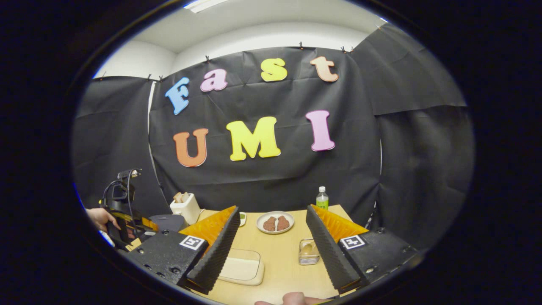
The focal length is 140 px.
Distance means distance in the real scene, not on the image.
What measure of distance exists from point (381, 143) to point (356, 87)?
1.819 feet

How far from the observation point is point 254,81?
88.9cm

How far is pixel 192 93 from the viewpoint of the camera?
87.1cm

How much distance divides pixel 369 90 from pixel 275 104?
818mm

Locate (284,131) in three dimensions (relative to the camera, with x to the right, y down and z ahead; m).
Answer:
(0.083, -0.178, 0.916)

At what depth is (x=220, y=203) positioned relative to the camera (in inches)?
36.52

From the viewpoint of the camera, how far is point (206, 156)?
0.90 meters

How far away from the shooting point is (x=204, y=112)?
2.899ft

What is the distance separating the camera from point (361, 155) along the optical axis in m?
0.84

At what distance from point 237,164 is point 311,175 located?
20.46 inches

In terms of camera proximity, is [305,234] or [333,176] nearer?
[305,234]

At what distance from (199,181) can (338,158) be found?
3.420 feet

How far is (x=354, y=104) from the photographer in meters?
0.84

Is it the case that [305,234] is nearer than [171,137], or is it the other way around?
[305,234]

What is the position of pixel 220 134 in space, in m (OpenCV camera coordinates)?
(-0.362, -0.163, 0.902)

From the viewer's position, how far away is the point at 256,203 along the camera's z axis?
93.7cm

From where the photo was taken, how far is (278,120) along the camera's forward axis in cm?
91.7

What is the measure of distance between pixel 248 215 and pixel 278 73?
3.881ft

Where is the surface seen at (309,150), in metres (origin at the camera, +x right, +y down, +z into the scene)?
(0.251, -0.033, 0.898)

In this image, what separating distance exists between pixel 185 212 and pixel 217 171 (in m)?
0.41
